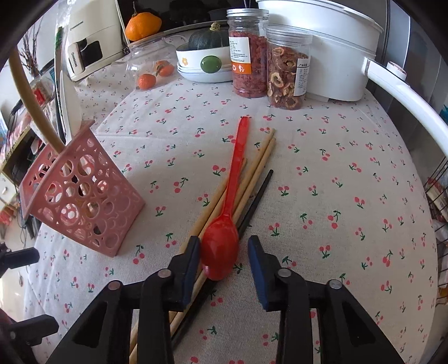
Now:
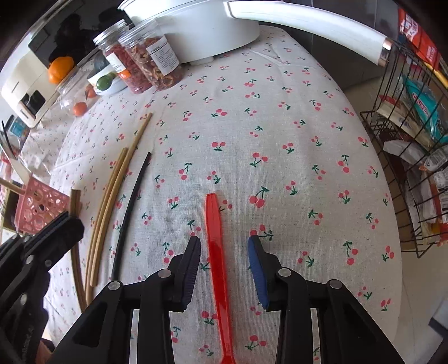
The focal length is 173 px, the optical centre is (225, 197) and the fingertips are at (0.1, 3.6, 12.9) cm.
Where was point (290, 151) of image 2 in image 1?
[401, 223]
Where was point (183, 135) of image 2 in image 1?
[326, 176]
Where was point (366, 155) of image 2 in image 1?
[432, 234]
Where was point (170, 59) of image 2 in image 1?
[305, 82]
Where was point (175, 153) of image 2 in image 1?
[320, 194]
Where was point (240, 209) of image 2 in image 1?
[376, 266]
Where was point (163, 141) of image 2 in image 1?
[302, 172]
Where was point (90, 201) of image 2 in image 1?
[167, 207]
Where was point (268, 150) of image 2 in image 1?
[391, 219]
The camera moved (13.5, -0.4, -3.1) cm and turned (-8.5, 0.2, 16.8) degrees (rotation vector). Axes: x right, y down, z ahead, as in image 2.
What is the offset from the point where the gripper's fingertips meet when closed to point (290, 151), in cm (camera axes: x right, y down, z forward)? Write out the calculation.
In image 1: (401, 223)
Lens distortion: too large to triangulate
Depth ≈ 14.2 cm
Right of the camera ≈ 5.8 cm
Down from the camera ≈ -4.1 cm
From the fingertips = (right, down, depth) - fingertips = (5.8, -4.1, 14.2) - (0.1, 3.6, 12.9) = (5.7, -7.7, 1.3) cm
Between the fingers? no
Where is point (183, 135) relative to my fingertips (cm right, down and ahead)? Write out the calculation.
In image 1: (326, 176)
Lens distortion: too large to triangulate
Depth ≈ 17.7 cm
Right of the camera ≈ -4.6 cm
Down from the camera ≈ -6.7 cm
From the fingertips = (right, down, depth) - fingertips = (-4.6, -6.7, 17.7) - (0.1, 3.6, 12.9) = (-4.7, -10.3, 4.8) cm
Between the fingers? no
